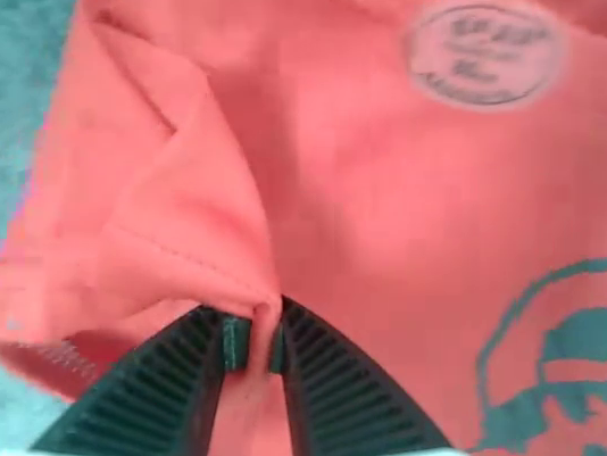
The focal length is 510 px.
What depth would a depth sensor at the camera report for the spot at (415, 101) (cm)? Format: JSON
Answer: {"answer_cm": 13.0}
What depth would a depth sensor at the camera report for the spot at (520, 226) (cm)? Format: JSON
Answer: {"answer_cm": 14.6}
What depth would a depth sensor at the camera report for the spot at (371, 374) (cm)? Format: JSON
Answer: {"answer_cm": 10.0}
